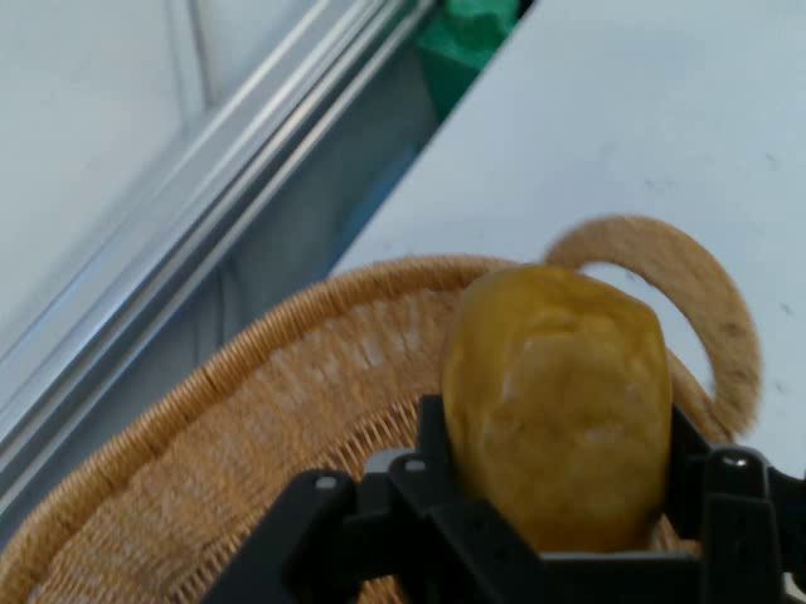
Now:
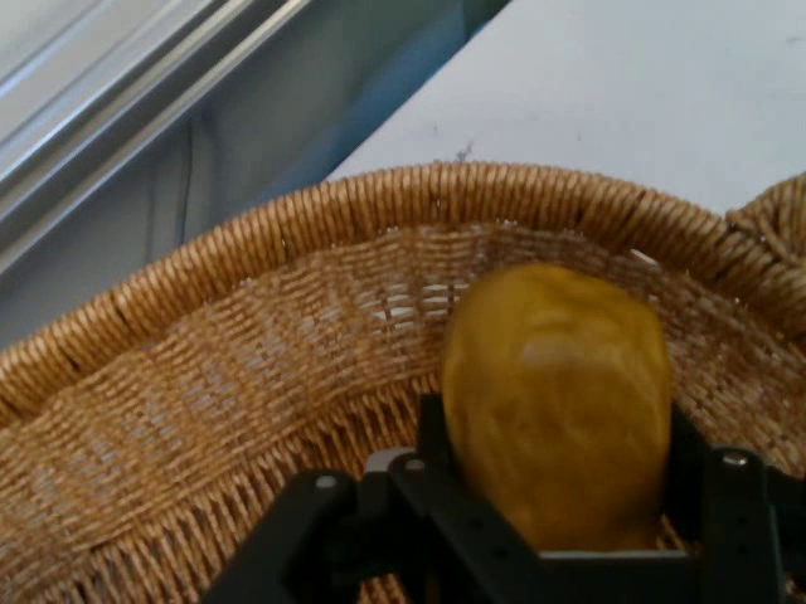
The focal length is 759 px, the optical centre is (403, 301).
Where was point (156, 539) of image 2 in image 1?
[241, 533]
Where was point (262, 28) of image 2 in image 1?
[262, 197]
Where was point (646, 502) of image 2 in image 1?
moved
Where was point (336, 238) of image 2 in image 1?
[328, 316]
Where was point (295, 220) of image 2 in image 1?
[301, 310]
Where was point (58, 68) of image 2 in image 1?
[127, 247]
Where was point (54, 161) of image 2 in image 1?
[133, 309]
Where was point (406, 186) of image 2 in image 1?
[364, 279]
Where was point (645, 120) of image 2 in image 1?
[526, 215]
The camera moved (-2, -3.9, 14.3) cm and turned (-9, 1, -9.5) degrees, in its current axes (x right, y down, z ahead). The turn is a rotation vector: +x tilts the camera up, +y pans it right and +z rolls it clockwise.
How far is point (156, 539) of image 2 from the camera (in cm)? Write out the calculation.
In image 1: (241, 533)
Lens distortion: small
Without the rotation = (241, 533) rotated by (9, -1, 9.5) degrees = (207, 379)
Parallax in y = 379 - 539 = -160 px
Pixels from centre = 379 - 301 = 78 px
Depth = (focal length * move down - pixels from centre * move ahead) / parallax = (759 * (-3.9) - 78 * 14.3) / (-160) = (-2960.1 - 1115.4) / (-160) = -4075.5 / (-160) = 25.5 cm
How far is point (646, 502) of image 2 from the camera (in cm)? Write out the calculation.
In image 1: it moved, so can't triangulate
Depth by eye: about 14.8 cm
